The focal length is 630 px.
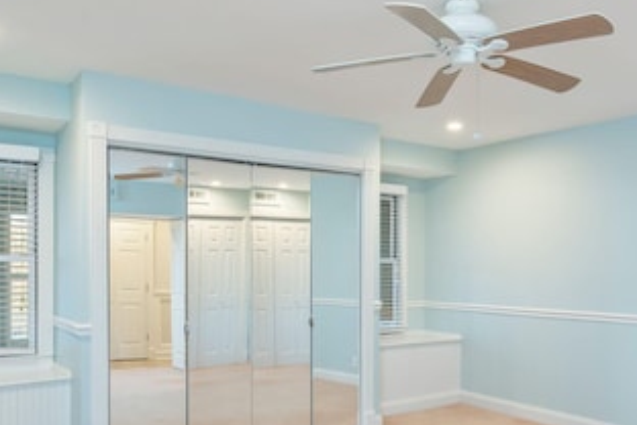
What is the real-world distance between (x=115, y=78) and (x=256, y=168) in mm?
1064

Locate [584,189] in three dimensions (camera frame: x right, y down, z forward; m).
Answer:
(2.23, -0.20, 4.99)

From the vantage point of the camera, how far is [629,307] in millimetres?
4571

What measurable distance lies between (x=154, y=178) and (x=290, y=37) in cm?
151

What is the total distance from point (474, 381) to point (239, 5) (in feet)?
14.0

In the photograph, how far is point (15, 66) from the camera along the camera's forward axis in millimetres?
4077

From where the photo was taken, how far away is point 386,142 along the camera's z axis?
584cm

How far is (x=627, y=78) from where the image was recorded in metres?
3.78

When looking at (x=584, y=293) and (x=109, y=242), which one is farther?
(x=584, y=293)

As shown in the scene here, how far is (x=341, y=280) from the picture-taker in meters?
5.05

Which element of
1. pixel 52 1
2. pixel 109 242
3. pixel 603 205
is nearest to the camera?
pixel 52 1

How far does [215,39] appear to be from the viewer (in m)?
3.50

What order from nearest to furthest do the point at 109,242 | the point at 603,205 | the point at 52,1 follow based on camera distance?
1. the point at 52,1
2. the point at 109,242
3. the point at 603,205

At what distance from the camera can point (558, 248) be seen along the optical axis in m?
5.17

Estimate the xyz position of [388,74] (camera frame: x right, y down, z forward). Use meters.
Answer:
(0.45, -0.82, 3.85)

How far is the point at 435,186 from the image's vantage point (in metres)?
6.47

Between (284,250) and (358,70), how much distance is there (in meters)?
1.57

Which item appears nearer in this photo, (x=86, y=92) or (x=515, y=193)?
(x=86, y=92)

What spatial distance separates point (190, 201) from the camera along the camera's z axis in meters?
4.44

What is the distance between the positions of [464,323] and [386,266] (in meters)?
0.97

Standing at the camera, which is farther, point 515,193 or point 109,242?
point 515,193

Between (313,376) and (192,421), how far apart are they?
0.98 metres

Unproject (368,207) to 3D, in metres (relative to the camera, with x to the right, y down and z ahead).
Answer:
(0.43, -0.03, 5.13)
